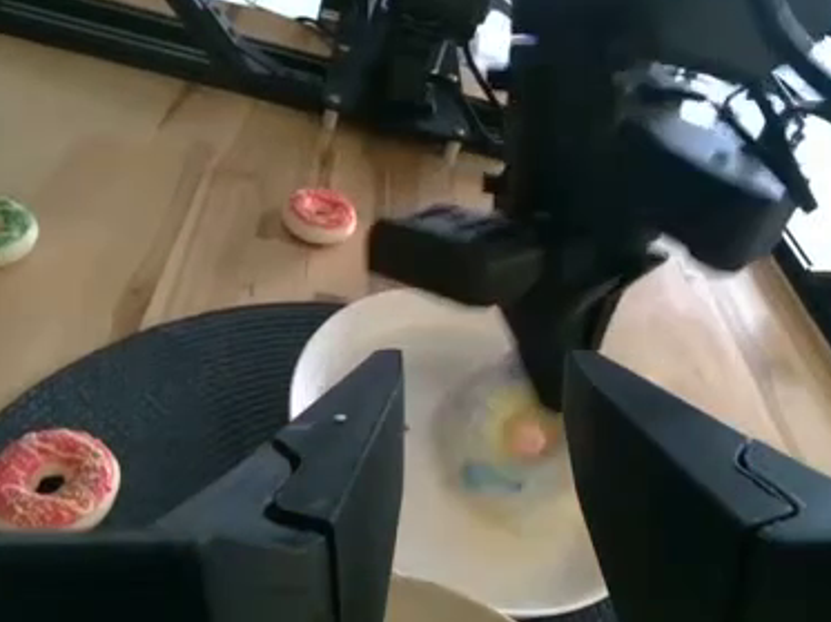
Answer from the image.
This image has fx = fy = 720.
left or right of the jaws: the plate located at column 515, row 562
right

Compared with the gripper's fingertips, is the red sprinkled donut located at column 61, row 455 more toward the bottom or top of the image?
bottom

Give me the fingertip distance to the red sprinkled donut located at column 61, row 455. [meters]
0.254m

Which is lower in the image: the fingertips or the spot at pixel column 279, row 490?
the spot at pixel column 279, row 490

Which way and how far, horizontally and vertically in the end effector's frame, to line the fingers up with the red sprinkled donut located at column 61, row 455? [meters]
0.162m left; 0.126m down

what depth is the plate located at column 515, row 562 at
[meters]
0.308m

